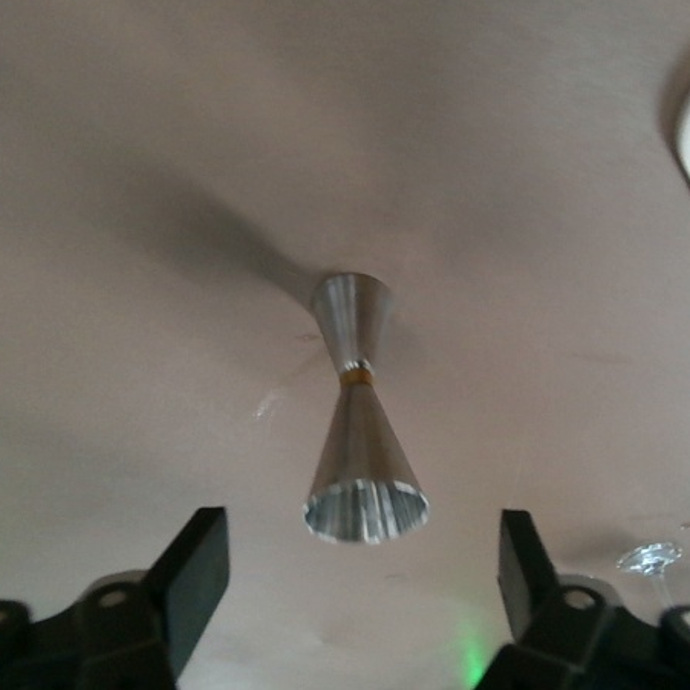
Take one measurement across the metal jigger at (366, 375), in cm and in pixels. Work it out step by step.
Actual span ≈ 12.3 cm
Opposite edges: (366, 276), (366, 543)
Span in pixels = 543 − 276 = 267 px
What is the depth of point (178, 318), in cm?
29.3
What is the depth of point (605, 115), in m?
0.24
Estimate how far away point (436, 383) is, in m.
0.36
